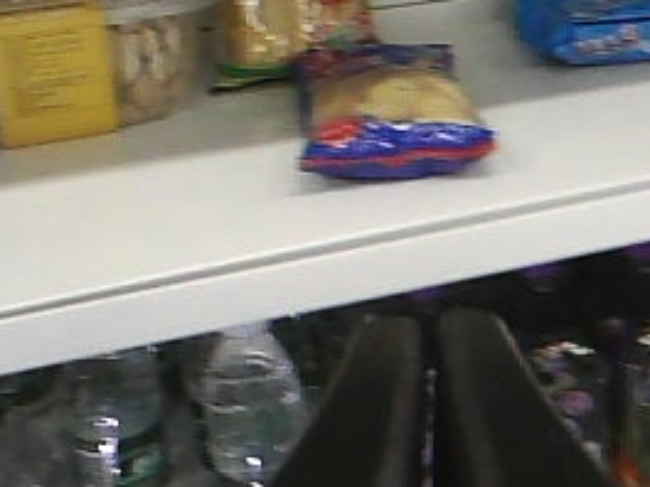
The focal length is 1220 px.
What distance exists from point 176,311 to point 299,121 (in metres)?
0.222

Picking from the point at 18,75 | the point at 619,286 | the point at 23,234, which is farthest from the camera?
the point at 619,286

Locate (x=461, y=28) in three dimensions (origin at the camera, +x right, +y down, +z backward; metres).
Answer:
(0.112, -0.178, -0.987)

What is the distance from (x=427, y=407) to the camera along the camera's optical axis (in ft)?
0.337

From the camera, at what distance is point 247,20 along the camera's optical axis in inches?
34.49

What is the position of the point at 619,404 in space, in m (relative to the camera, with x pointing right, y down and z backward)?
(0.210, 0.115, -0.873)

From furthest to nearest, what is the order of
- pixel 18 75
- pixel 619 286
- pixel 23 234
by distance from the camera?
1. pixel 619 286
2. pixel 18 75
3. pixel 23 234

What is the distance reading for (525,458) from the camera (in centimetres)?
9.0

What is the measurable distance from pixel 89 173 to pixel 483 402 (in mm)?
697

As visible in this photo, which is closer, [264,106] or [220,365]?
[220,365]

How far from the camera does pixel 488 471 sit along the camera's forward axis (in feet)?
0.290

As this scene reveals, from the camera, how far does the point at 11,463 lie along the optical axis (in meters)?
0.874

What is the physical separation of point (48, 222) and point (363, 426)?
25.36 inches

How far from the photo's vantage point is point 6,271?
0.667 m

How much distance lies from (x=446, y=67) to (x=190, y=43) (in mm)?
175

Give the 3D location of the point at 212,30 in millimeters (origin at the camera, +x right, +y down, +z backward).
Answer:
(-82, -155, -881)

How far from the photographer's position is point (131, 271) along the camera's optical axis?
2.164ft

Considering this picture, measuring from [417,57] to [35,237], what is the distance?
11.13 inches

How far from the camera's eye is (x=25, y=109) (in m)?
0.802

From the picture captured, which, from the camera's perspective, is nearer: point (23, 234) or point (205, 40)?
point (23, 234)

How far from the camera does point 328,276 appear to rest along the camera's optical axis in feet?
2.203

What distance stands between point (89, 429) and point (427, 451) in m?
0.636
